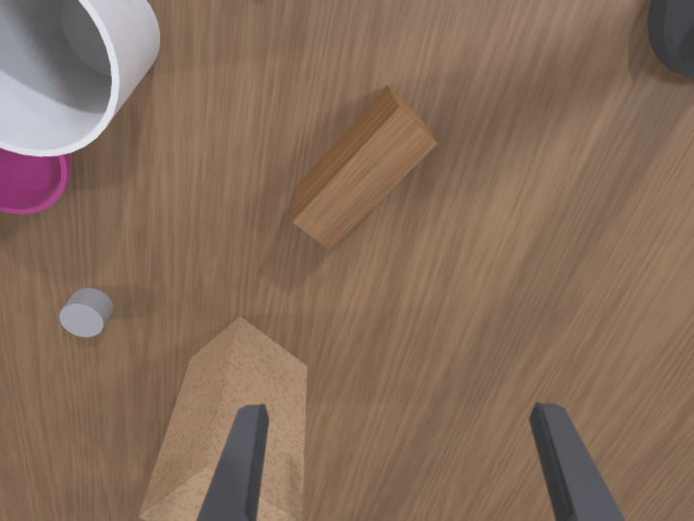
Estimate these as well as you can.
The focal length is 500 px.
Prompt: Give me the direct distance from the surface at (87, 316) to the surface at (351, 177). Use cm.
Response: 23.6

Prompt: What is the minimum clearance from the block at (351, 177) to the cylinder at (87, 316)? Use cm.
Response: 17.8

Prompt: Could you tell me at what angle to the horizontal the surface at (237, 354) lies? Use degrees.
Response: 90

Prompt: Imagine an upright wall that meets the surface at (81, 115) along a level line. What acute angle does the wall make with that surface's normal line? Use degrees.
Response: 83

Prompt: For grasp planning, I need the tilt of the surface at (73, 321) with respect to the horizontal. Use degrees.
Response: 0

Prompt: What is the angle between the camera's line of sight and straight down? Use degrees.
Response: 31

